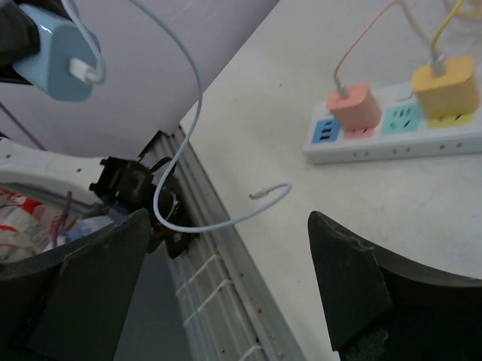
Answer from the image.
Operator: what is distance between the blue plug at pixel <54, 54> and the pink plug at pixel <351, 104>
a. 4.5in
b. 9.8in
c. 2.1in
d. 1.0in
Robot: b
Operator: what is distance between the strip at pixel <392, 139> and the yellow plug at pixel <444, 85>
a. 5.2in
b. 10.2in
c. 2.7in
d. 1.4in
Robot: c
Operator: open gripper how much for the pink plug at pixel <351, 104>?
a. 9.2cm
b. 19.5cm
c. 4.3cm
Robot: c
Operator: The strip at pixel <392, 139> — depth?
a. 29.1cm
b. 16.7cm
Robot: a
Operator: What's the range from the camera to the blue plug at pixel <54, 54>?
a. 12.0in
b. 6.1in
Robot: b
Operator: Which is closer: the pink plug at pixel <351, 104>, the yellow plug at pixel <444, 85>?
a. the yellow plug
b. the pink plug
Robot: a
